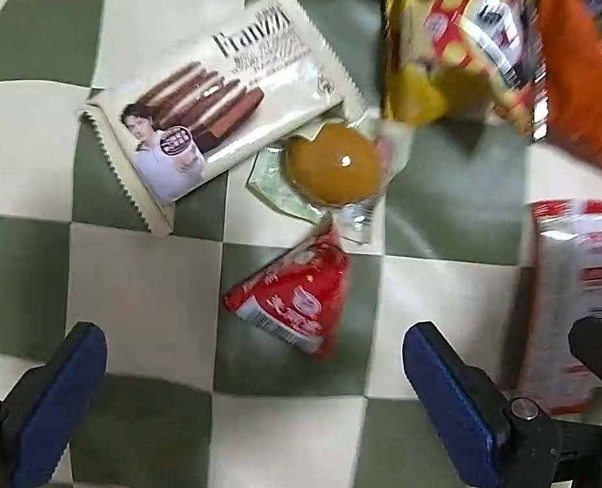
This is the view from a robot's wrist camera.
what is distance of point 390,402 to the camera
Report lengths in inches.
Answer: 6.9 inches
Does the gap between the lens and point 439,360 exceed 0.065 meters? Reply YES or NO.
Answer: YES
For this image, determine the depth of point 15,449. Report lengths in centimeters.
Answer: 5.4 centimeters
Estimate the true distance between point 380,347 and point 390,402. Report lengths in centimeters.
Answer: 3.0 centimeters
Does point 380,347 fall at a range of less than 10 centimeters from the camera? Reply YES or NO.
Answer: NO
